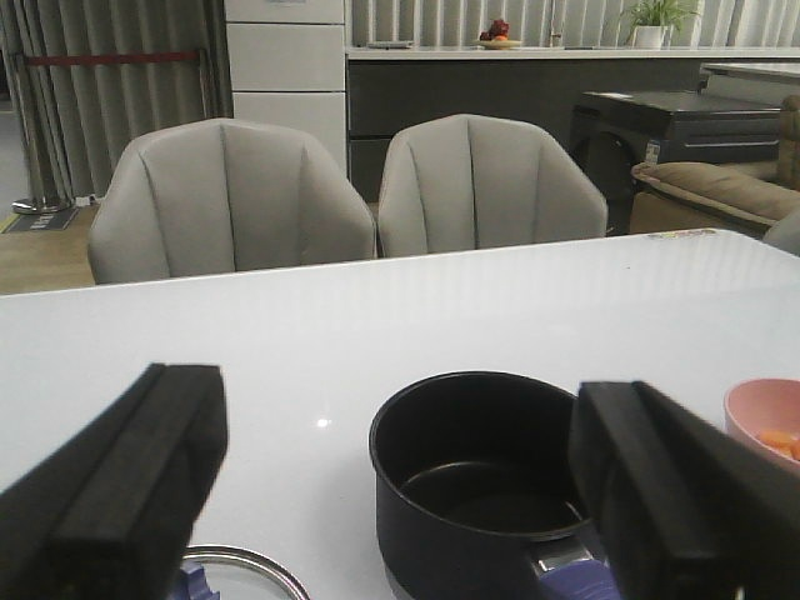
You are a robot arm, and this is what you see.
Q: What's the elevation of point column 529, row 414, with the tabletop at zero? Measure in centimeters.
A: 6.3 cm
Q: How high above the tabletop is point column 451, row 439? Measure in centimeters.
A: 2.9 cm
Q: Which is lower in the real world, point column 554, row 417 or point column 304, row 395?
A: point column 304, row 395
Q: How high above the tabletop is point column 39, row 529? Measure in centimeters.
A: 30.1 cm
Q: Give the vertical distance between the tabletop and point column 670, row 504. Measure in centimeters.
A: 29.7 cm
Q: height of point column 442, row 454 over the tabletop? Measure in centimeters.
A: 1.6 cm
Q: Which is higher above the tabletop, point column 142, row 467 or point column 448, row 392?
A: point column 142, row 467
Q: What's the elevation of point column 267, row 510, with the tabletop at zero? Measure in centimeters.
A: 0.0 cm
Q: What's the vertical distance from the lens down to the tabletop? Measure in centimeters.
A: 35.5 cm
